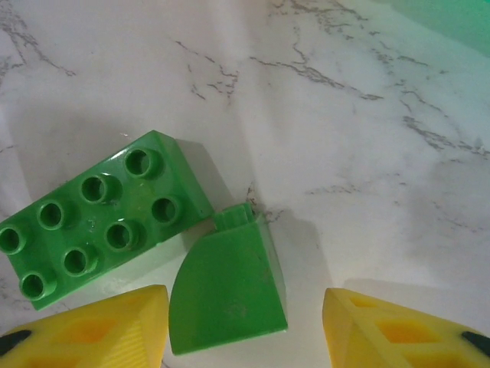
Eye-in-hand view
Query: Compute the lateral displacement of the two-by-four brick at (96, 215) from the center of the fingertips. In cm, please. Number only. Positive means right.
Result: -4.6
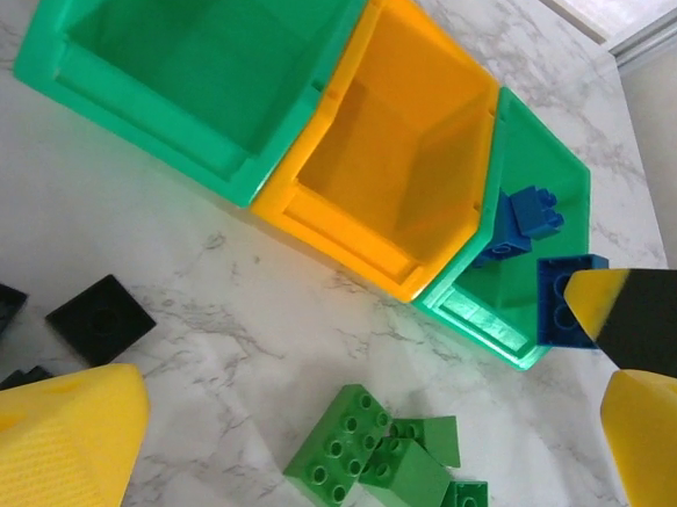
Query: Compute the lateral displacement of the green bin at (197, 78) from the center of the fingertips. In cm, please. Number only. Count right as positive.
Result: -11.4
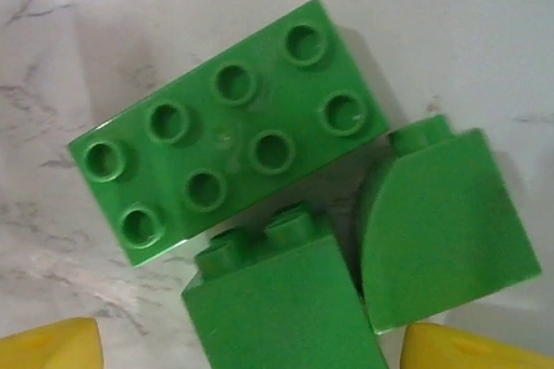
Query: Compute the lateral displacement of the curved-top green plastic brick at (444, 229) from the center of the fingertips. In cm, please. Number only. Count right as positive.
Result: +3.4
